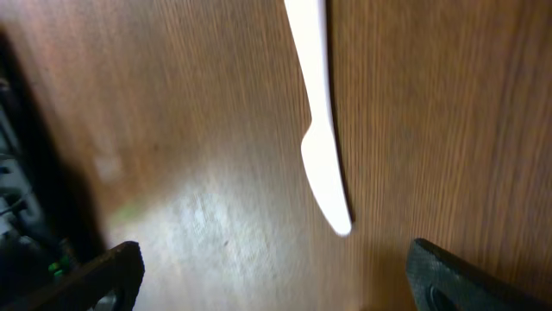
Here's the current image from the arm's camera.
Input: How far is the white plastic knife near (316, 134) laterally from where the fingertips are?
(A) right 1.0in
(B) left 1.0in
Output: A
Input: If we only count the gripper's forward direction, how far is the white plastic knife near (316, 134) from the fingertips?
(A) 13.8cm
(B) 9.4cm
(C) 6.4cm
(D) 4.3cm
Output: B
